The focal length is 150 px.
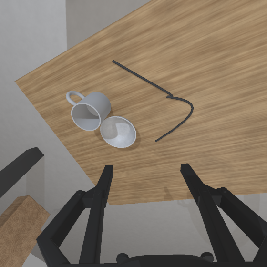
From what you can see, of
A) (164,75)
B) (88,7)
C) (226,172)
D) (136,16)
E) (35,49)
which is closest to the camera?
(136,16)

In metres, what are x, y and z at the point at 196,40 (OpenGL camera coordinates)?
(0.134, 0.197, -0.315)

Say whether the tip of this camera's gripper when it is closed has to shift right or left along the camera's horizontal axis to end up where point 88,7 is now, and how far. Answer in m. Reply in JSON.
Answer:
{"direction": "left", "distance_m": 0.270}

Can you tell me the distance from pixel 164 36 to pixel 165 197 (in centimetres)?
56.5

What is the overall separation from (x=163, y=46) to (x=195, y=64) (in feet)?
0.27

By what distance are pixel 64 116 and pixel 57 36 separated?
30.91 inches

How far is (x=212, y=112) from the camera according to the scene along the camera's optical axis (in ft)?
1.28

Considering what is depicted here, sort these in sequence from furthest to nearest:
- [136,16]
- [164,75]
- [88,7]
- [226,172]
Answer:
[88,7], [226,172], [164,75], [136,16]

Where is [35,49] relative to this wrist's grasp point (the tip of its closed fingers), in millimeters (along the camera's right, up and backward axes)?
(-692, 616, -875)

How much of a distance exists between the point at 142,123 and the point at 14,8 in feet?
3.80

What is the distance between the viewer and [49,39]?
3.204 ft

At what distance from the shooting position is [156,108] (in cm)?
41.3

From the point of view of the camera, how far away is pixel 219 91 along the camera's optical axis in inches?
14.18

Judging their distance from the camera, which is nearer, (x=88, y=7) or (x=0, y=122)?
(x=88, y=7)

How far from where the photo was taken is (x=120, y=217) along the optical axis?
2059mm

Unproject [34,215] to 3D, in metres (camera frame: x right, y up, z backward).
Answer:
(-1.457, -1.204, -2.195)

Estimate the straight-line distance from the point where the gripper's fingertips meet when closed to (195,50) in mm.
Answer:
301

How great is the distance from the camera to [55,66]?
402 millimetres

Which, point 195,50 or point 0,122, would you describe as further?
point 0,122

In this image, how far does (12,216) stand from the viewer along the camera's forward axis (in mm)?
1949

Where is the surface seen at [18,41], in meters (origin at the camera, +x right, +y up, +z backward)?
(-0.787, 0.630, -1.023)

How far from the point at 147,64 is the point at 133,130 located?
18.4 centimetres

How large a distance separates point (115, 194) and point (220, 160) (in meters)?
0.45

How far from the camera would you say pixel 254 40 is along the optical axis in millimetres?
298

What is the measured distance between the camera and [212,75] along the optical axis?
13.59 inches

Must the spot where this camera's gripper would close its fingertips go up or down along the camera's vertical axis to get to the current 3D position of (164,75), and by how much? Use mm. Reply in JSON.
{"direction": "up", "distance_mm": 177}
